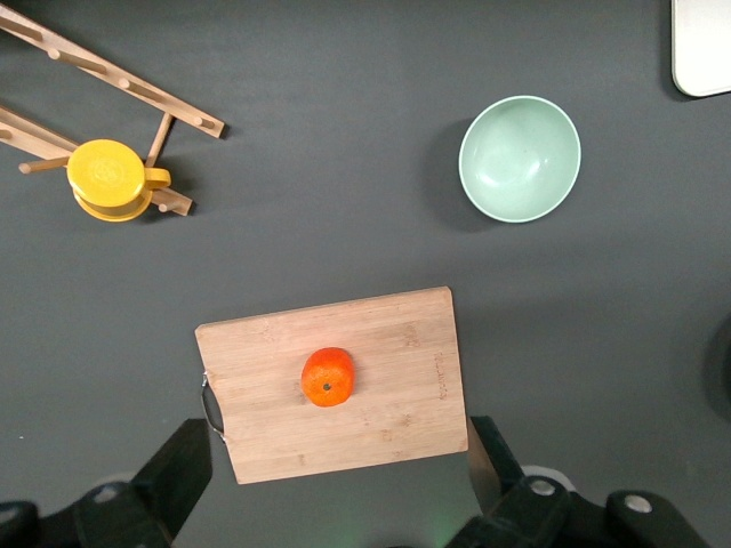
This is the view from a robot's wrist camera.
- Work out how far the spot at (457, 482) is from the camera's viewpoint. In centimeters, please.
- ~64.5 centimeters.
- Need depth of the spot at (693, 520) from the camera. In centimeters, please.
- ~67.1 centimeters.
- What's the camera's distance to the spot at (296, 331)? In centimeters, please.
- ~56.9 centimeters.
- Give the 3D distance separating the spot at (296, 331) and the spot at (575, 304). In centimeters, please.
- ~36.7 centimeters.
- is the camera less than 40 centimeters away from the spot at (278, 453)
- Nope.
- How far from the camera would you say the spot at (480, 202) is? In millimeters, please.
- ~510 millimeters.
